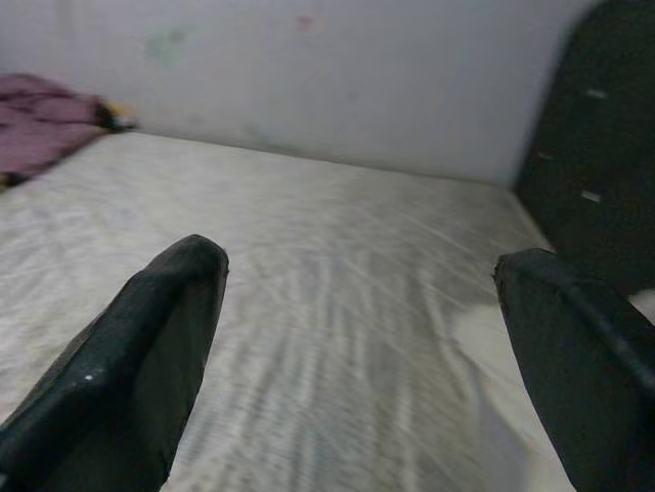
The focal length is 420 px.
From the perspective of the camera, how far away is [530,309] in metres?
0.09

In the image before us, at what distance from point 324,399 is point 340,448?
7.4 centimetres

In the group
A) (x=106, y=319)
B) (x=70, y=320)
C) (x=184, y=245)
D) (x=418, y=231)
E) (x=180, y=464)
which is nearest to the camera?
(x=106, y=319)

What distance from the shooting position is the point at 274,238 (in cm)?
92.0

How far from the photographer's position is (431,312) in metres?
0.76

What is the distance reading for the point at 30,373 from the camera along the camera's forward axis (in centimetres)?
56.6

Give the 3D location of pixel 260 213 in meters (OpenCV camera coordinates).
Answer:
(-0.159, -0.069, 1.009)

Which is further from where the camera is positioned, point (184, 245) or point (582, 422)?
point (184, 245)

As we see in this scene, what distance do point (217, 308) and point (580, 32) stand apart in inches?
48.48

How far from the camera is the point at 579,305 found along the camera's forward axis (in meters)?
0.07

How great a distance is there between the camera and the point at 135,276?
7.6 cm

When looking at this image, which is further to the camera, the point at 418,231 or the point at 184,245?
the point at 418,231

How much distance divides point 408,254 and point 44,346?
2.231ft

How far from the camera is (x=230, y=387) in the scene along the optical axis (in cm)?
57.9

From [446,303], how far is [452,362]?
0.14 metres

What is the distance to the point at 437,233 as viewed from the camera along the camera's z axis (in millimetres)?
1013

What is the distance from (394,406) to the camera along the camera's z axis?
1.920 ft

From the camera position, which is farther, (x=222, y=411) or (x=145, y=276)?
(x=222, y=411)

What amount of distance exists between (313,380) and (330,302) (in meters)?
0.18

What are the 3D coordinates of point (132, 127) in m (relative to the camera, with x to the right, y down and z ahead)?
(-0.655, -0.388, 1.409)

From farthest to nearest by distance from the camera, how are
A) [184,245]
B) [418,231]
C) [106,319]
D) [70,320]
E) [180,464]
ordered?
[418,231]
[70,320]
[180,464]
[184,245]
[106,319]

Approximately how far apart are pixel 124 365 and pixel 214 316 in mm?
38

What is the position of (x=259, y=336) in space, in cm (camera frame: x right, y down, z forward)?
(-10.7, 15.1, 66.8)
